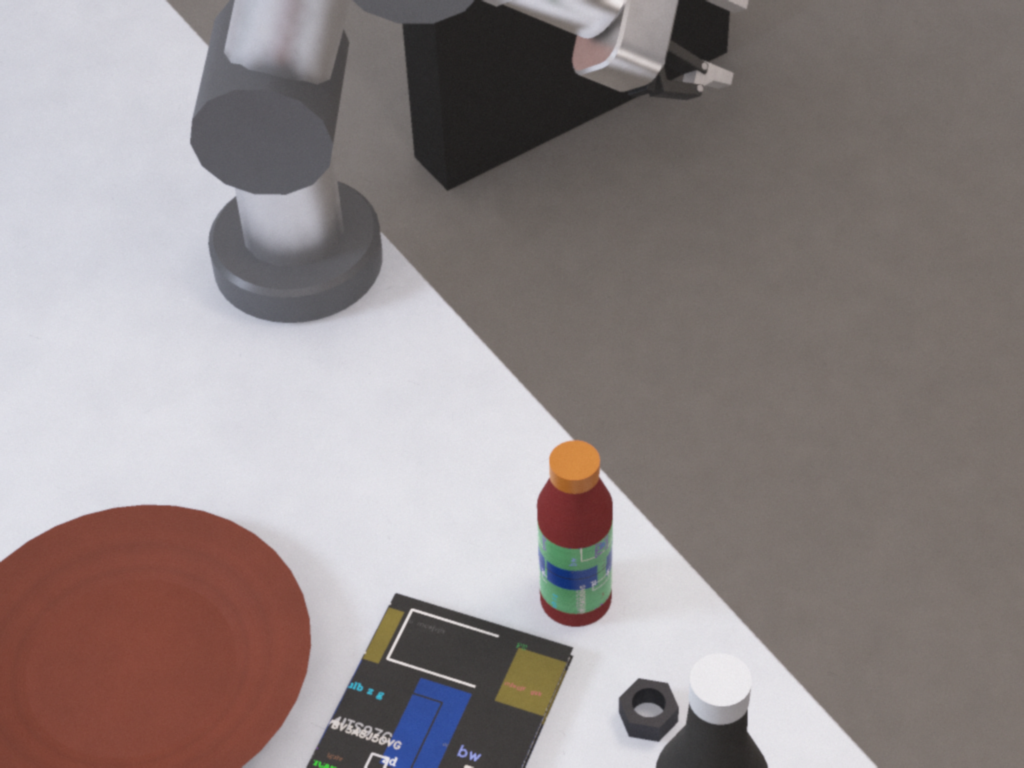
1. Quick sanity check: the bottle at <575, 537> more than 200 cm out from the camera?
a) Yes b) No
b
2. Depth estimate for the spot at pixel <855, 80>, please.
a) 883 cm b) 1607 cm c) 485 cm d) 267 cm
d
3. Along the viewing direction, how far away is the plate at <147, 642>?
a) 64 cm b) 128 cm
b
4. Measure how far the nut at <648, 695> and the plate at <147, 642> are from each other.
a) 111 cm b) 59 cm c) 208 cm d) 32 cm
d
